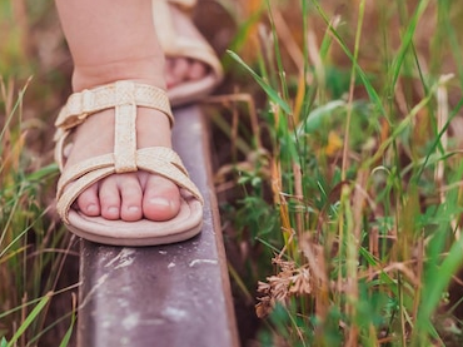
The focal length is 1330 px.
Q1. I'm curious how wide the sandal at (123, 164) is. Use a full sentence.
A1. The true width of the sandal at (123, 164) is 55 mm.

